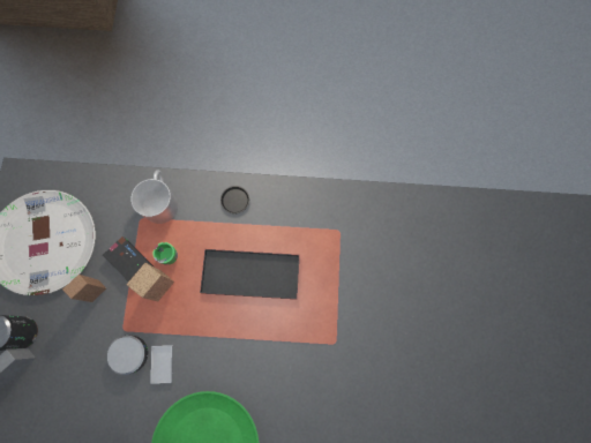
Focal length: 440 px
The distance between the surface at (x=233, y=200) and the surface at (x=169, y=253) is 8.0 inches.
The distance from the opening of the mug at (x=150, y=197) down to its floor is 2.8 inches.
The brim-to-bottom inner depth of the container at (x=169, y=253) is 1.5 inches.
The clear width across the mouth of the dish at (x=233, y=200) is 2.7 inches.
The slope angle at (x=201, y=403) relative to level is 22 deg.
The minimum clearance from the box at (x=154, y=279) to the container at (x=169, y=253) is 0.6 inches.
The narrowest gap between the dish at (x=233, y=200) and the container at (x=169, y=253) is 5.9 inches.
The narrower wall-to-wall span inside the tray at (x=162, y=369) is 1.7 inches.
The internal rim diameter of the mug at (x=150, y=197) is 3.4 inches.
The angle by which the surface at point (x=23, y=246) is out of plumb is 90 deg.
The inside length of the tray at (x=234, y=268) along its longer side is 8.8 inches.
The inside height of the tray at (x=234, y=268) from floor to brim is 0.7 inches.
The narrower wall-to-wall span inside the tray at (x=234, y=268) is 4.0 inches.
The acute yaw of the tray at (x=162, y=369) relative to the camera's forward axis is 4 deg.
